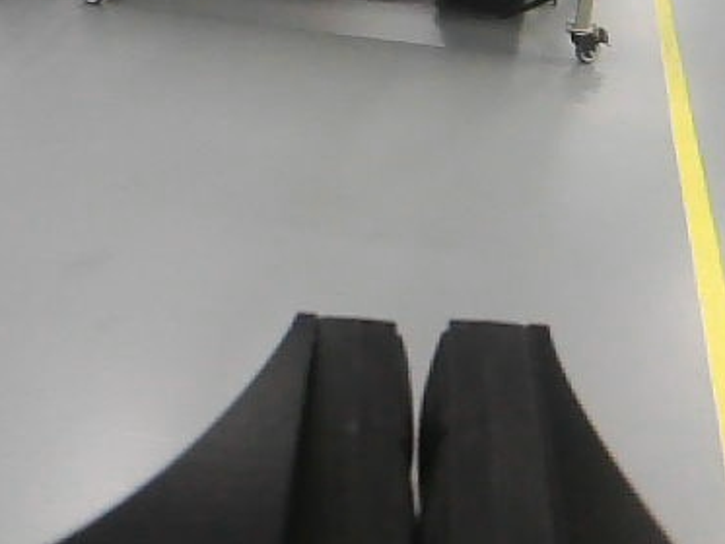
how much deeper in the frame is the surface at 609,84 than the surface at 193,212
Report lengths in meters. 0.62
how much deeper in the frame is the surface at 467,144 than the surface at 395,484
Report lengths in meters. 2.01
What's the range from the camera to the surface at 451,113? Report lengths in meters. 2.23
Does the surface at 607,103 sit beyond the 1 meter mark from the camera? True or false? true
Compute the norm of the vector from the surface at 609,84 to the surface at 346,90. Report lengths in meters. 0.69
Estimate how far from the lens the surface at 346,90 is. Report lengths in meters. 2.30
